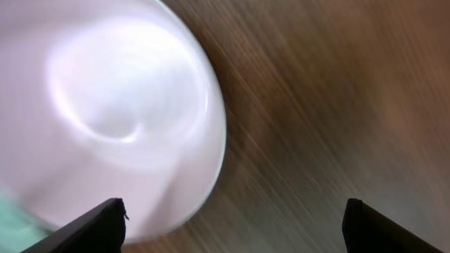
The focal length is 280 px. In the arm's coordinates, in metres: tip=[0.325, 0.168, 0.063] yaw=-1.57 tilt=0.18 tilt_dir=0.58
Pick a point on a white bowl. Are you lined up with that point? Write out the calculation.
White bowl: pixel (92, 116)
Where the gripper would land: (247, 130)
Offset right in the image ≈ -0.097 m
Offset up in the image ≈ 0.006 m
Image right, in the arm's axes = (cos(yaw), sin(yaw)) = (cos(-1.57), sin(-1.57)) = (0.001, -1.000)
Image up, in the arm's axes = (-sin(yaw), cos(yaw)) = (1.000, 0.001)
Move = offset right × image right + offset up × image up = -0.097 × (0.001, -1.000) + 0.006 × (1.000, 0.001) = (0.006, 0.097) m
Goal = tip + move = (0.325, 0.168) + (0.006, 0.097) = (0.331, 0.265) m
Length of the move = √(0.006² + 0.097²) = 0.097 m
Lined up (within 0.02 m)? 0.097 ≥ 0.02, so no
